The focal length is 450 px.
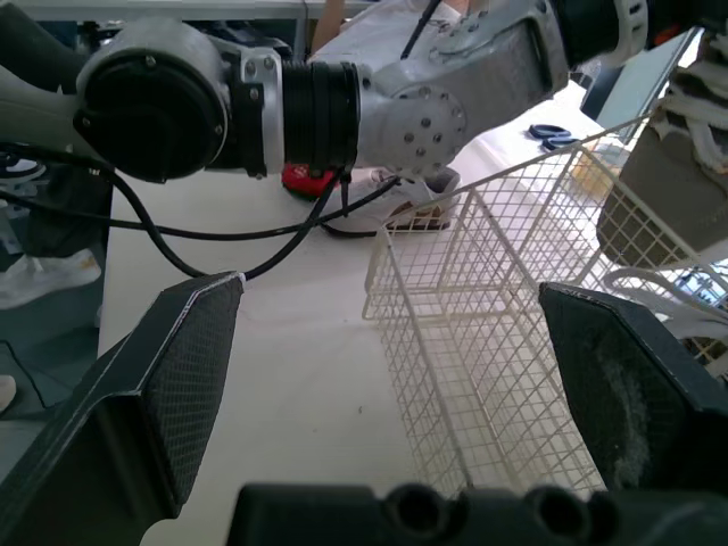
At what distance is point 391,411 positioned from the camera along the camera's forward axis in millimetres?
350

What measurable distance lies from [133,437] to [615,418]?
0.074 meters

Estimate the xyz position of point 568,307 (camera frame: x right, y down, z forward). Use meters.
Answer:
(0.041, 0.007, 0.091)

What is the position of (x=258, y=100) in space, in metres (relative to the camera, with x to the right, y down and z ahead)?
(-0.054, -0.086, 0.221)

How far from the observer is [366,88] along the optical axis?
0.768 ft

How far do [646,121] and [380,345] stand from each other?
260 millimetres

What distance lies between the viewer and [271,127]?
0.228m

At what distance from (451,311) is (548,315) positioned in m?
0.334

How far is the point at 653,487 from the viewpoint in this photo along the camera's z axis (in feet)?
0.209

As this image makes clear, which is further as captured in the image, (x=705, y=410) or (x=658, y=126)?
(x=658, y=126)

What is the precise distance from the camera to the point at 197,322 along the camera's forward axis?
0.076m

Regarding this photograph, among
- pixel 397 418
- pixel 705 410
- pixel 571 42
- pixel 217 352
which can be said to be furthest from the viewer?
pixel 397 418

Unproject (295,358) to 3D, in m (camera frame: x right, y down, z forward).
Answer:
(-0.059, 0.071, 0.371)

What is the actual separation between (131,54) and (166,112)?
0.084 feet

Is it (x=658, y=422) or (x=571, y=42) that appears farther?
(x=571, y=42)

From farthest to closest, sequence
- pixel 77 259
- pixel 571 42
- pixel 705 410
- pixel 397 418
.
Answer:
pixel 77 259 > pixel 397 418 > pixel 571 42 > pixel 705 410

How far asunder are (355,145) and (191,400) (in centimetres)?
19.4

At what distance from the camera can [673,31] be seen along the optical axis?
22.1 centimetres

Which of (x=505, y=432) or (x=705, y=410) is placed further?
(x=505, y=432)

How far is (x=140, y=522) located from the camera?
2.57 inches

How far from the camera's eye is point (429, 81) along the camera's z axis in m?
0.230

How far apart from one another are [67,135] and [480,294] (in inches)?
13.63

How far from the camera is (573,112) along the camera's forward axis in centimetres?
81.9
